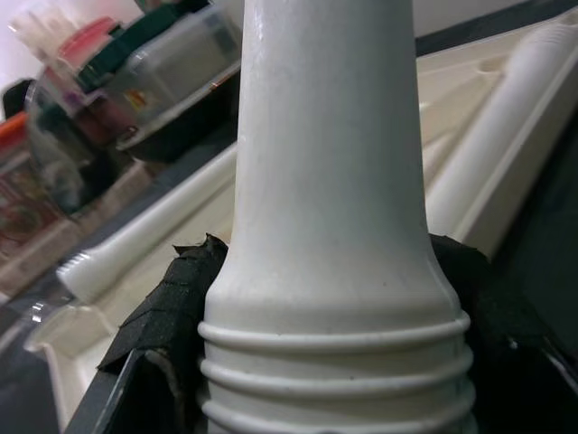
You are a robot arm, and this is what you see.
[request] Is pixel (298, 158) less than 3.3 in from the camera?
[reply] Yes.
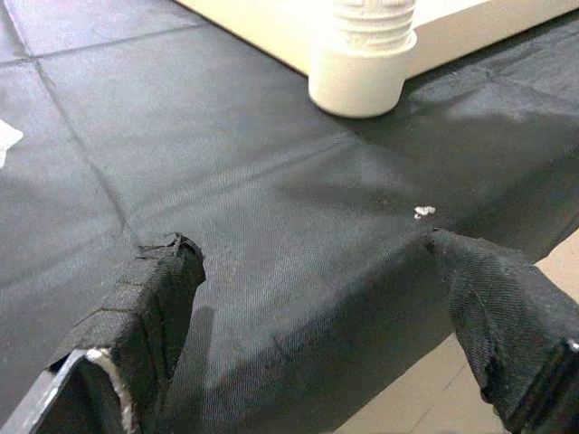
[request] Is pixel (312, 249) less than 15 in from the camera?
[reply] Yes.
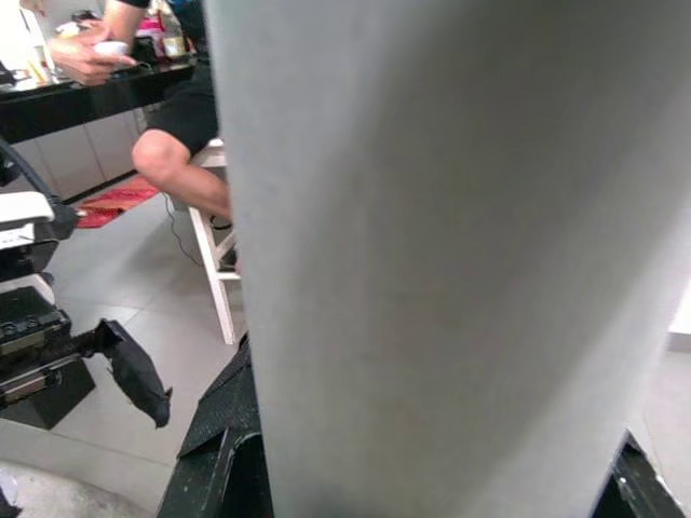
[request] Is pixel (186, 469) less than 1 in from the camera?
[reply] No.
